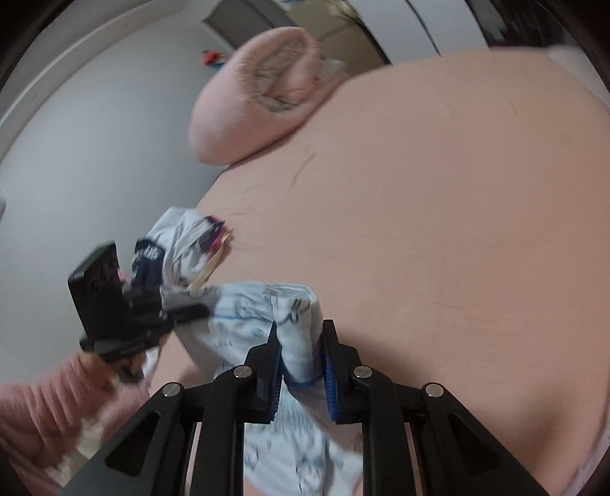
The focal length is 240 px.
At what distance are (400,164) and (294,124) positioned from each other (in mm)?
562

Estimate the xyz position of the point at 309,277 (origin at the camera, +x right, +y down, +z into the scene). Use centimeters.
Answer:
(0.9, 2.0, 28.6)

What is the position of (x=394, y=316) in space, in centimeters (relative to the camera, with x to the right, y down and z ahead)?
(8.1, 4.9, 19.3)

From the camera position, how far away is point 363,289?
0.229 meters

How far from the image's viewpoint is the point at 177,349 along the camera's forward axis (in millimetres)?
388

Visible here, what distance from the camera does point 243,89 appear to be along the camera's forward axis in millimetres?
597

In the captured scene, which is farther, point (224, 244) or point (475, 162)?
point (224, 244)

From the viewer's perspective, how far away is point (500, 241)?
15.9 cm

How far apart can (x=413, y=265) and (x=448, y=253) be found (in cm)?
3.7

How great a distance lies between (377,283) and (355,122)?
444 millimetres

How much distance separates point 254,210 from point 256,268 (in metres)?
0.189

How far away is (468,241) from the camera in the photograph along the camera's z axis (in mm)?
182

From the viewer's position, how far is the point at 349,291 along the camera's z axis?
9.39 inches

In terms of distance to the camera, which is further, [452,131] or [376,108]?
[376,108]

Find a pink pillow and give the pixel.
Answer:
(263, 92)

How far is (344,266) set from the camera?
0.262 meters

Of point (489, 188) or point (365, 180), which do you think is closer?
point (489, 188)

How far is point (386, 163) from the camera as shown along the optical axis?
1.062 feet
